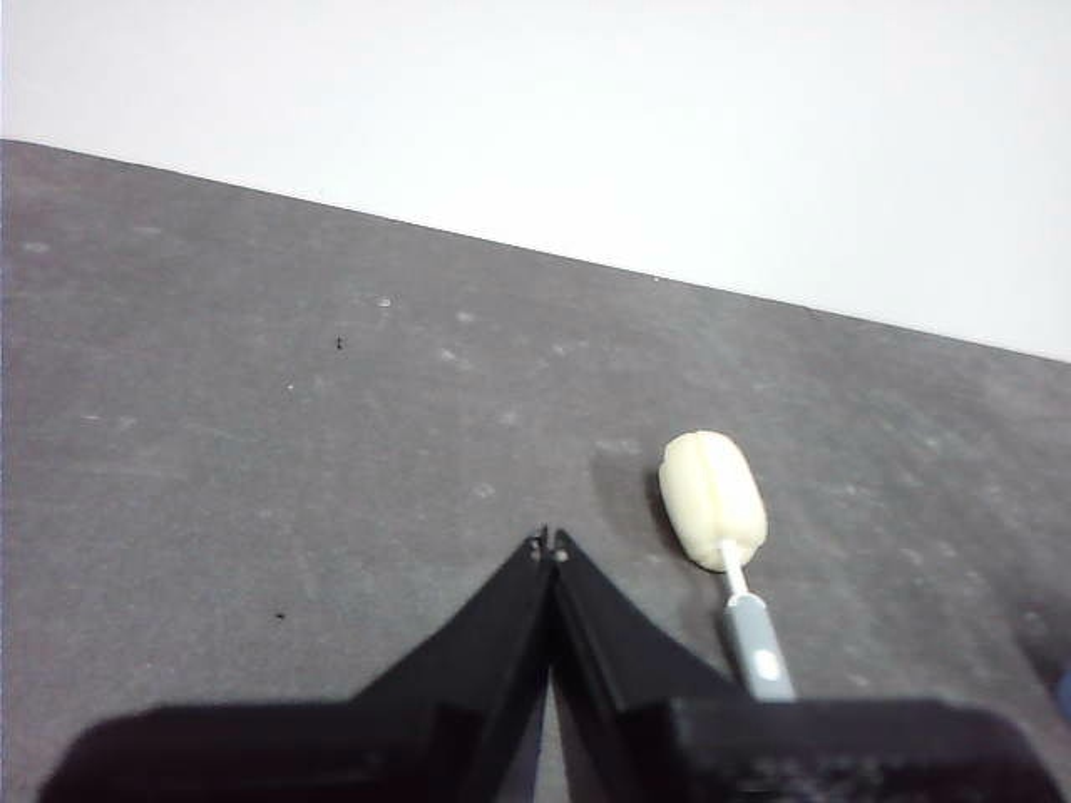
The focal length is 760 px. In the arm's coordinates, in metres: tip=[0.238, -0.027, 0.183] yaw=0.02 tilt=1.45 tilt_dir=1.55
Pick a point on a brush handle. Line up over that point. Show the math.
Brush handle: at (753, 636)
Spot straight below the gripper: below the picture
Gap right in the picture: about 0.145 m
Gap up in the picture: about 0.166 m
Picture right, in the arm's axes = (cos(yaw), sin(yaw)) = (cos(0.02), sin(0.02)) = (1.000, 0.020)
Picture up, in the arm's axes = (-sin(yaw), cos(yaw)) = (-0.020, 1.000)
Move = gap right * picture right + gap up * picture up = 0.145 * (1.000, 0.020) + 0.166 * (-0.020, 1.000) = (0.142, 0.169) m
Goal = tip + move = (0.238, -0.027) + (0.142, 0.169) = (0.380, 0.142) m
Distance to move = sqrt(0.142^2 + 0.169^2) = 0.221 m
Lined up already (within 0.02 m)? 0.221 >= 0.02, so no
